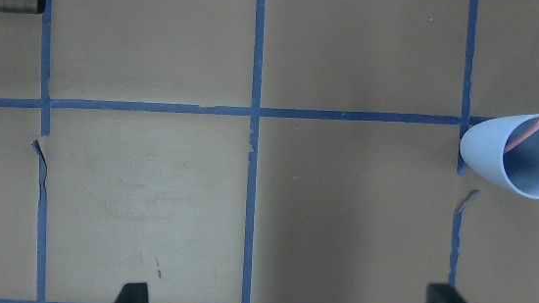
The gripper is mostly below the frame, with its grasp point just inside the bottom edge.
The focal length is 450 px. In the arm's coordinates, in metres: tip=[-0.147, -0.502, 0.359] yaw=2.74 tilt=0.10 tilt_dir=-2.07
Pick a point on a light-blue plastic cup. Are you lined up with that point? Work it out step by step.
Light-blue plastic cup: pixel (527, 171)
Spot straight below the gripper: (259, 177)
Offset right in the image: about 0.283 m
Offset up in the image: about 0.005 m
Image right, in the arm's axes = (cos(yaw), sin(yaw)) = (cos(2.74), sin(2.74)) = (-0.920, 0.391)
Image up, in the arm's axes = (-sin(yaw), cos(yaw)) = (-0.391, -0.920)
Move = offset right * image right + offset up * image up = 0.283 * (-0.920, 0.391) + 0.005 * (-0.391, -0.920) = (-0.262, 0.106) m
Target = tip + move = (-0.147, -0.502) + (-0.262, 0.106) = (-0.409, -0.396) m
Distance to move = sqrt((-0.262)^2 + 0.106^2) = 0.283 m
Lined up (within 0.02 m)? 0.283 >= 0.02, so no
